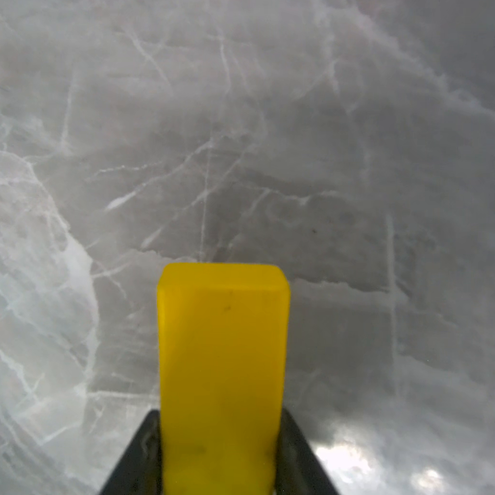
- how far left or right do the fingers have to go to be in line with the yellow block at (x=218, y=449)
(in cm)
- 0.3 centimeters right.
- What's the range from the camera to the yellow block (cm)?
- About 8.0 centimeters.
